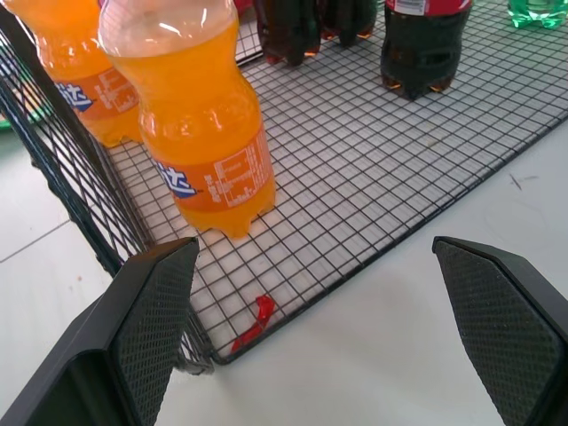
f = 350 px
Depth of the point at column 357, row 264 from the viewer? 196 mm.
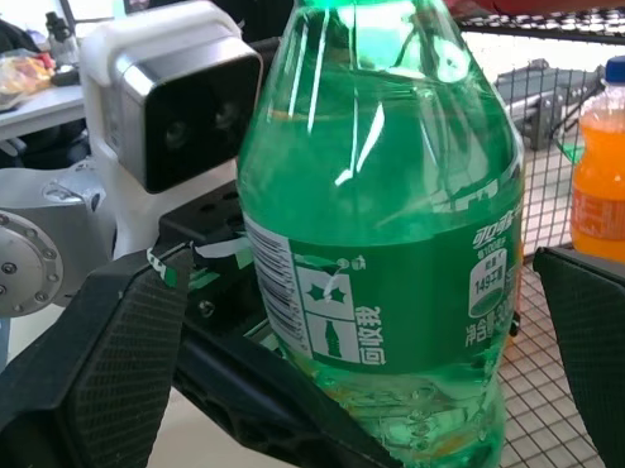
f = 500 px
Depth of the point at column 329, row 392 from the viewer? 116 mm.
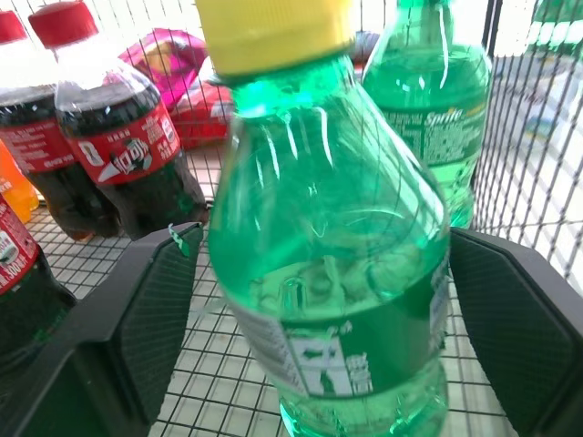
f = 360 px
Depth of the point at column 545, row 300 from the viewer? 63 mm.
